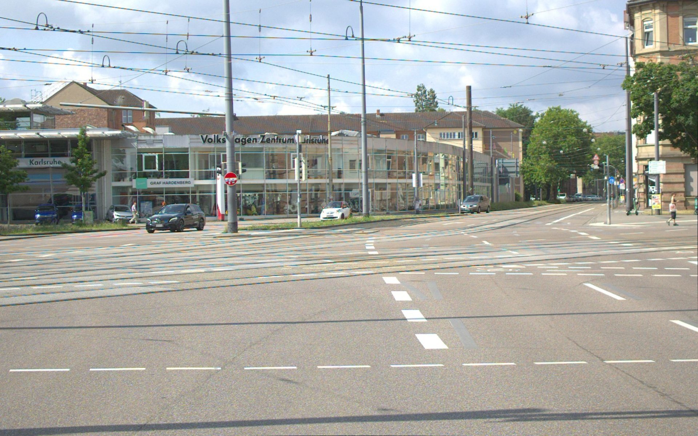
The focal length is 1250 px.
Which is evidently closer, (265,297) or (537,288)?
(265,297)

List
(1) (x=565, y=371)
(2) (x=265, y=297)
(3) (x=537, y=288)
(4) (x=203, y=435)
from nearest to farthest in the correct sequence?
(4) (x=203, y=435) → (1) (x=565, y=371) → (2) (x=265, y=297) → (3) (x=537, y=288)

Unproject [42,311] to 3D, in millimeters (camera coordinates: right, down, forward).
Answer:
(-4218, 1346, 17263)

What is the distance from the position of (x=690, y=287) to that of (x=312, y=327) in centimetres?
880

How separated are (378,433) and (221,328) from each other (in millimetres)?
7154

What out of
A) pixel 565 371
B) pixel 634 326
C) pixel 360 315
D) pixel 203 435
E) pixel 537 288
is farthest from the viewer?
pixel 537 288

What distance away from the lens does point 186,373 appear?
11359 millimetres

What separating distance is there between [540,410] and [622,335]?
566cm

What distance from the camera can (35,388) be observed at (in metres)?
10.5

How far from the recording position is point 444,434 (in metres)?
8.44

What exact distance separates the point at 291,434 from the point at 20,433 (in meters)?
1.80

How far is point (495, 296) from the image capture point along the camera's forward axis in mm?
19953

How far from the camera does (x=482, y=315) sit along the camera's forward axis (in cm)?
1707

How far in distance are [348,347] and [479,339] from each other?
165cm

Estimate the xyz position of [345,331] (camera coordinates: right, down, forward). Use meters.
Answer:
(-0.01, 1.42, 15.16)

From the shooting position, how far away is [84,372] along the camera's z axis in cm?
1134

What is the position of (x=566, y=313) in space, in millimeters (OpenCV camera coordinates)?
(3087, 1388, 17497)

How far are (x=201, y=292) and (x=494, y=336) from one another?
23.0 ft

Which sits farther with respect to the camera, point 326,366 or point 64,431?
point 326,366

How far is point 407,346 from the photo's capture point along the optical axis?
44.9 ft

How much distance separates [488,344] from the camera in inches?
546

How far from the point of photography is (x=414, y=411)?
945cm

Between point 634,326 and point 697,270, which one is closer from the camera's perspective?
point 634,326
